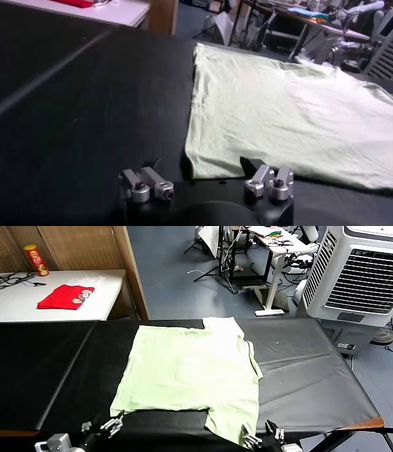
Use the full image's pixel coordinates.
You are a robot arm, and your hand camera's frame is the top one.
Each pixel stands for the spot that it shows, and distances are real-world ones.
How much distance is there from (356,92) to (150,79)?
20.35 inches

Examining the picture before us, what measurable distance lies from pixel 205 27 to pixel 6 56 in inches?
148.37

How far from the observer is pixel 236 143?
28.0 cm

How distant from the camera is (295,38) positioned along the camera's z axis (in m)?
3.78

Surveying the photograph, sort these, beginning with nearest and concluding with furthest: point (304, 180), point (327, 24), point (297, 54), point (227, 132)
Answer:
1. point (304, 180)
2. point (227, 132)
3. point (327, 24)
4. point (297, 54)

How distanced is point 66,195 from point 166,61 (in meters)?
0.34

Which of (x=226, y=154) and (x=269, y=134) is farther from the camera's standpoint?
(x=269, y=134)

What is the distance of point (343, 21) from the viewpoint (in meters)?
2.32

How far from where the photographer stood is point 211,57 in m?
0.54

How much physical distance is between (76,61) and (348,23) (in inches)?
118.75

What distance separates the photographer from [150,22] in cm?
115.7

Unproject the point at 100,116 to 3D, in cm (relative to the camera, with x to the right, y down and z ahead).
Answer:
(-13.0, 0.5, 28.0)

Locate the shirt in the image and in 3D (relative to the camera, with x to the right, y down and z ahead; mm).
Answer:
(283, 116), at (153, 6, 368)

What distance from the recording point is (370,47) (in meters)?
1.49

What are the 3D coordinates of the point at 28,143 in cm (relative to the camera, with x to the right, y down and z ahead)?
(-18.0, 3.3, 22.0)

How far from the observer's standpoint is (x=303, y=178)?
0.864 feet

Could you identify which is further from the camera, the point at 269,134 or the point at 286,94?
the point at 286,94

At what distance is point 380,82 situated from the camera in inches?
26.16
